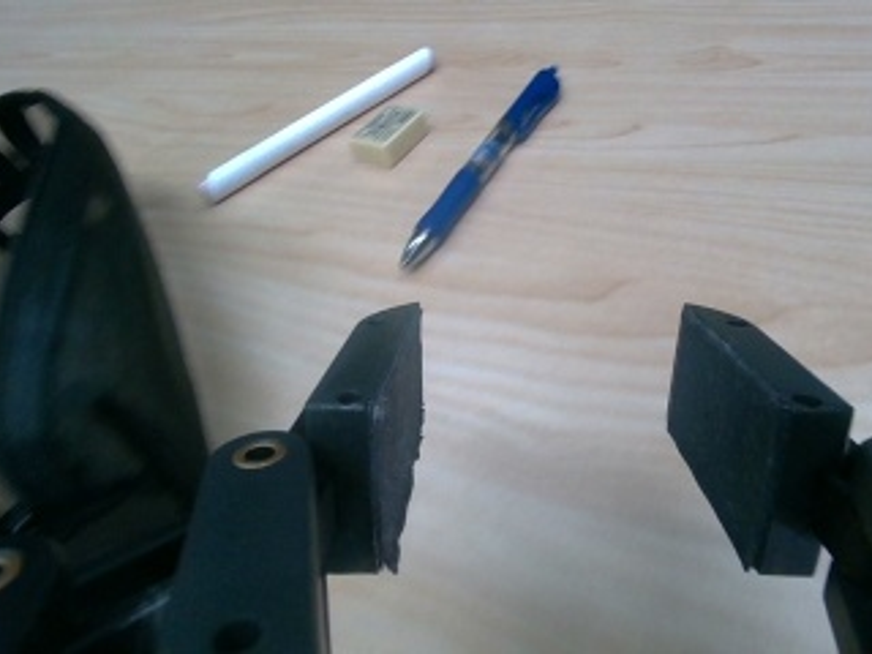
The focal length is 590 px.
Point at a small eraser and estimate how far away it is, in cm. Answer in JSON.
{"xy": [391, 132], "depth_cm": 27.2}
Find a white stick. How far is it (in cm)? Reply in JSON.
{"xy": [320, 123], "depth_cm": 29.8}
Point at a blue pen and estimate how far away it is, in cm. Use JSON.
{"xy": [486, 162], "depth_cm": 25.2}
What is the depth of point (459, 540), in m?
0.16
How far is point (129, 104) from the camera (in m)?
0.37
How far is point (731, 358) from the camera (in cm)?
8.3
